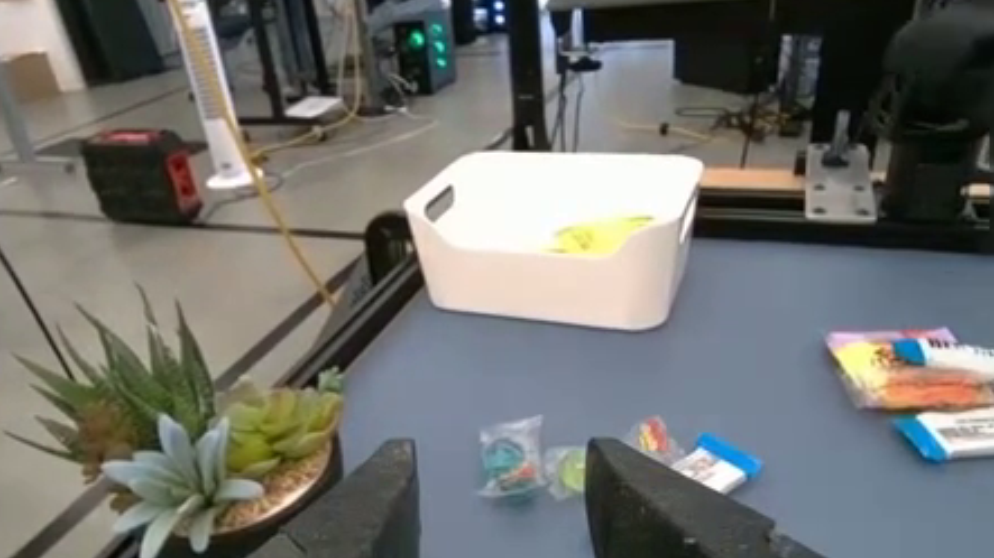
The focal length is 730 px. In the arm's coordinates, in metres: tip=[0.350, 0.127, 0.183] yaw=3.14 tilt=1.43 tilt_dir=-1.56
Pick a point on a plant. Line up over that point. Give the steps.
Plant: at (200, 447)
Going straight down, the gripper lands: below the image
Offset right in the image ≈ -0.114 m
Offset up in the image ≈ 0.146 m
Image right, in the arm's axes = (cos(yaw), sin(yaw)) = (cos(3.14), sin(3.14)) = (-1.000, 0.002)
Image up, in the arm's axes = (-sin(yaw), cos(yaw)) = (-0.002, -1.000)
Move = offset right × image right + offset up × image up = -0.114 × (-1.000, 0.002) + 0.146 × (-0.002, -1.000) = (0.114, -0.146) m
Goal = tip + move = (0.350, 0.127) + (0.114, -0.146) = (0.464, -0.019) m
Length of the move = √(0.114² + (-0.146)²) = 0.185 m
Already lined up (within 0.02 m)? 0.185 ≥ 0.02, so no
